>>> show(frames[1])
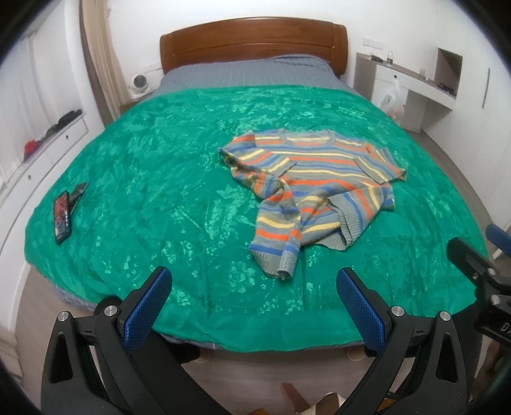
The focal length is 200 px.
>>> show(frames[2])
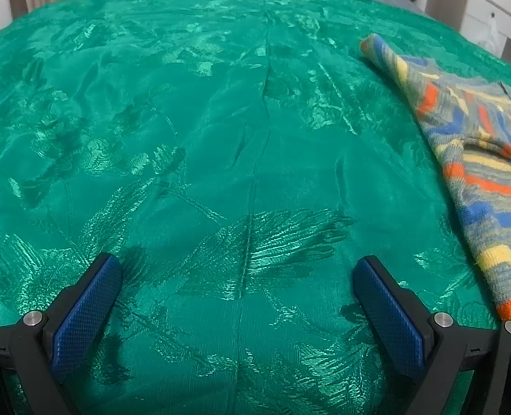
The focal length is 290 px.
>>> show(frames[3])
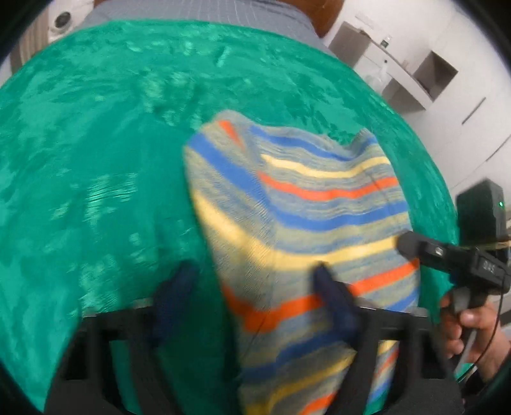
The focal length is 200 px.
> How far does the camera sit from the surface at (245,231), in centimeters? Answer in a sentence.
The camera's distance to the surface at (245,231) comes out to 10.6 centimeters.
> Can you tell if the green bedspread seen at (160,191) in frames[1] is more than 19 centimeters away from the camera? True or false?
true
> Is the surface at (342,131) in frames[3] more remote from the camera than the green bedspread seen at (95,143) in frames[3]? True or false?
true
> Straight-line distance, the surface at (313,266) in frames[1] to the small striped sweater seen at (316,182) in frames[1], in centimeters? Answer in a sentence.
distance from the surface at (313,266) in frames[1] to the small striped sweater seen at (316,182) in frames[1] is roughly 15.6 centimeters
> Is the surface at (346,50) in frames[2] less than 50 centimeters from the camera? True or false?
true
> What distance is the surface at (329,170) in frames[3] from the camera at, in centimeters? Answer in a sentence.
The surface at (329,170) in frames[3] is at a depth of 15.9 centimeters.
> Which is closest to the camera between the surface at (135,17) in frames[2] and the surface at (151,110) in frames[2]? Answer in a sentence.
When the surface at (135,17) in frames[2] and the surface at (151,110) in frames[2] are compared by distance to the camera, the closer is the surface at (151,110) in frames[2].
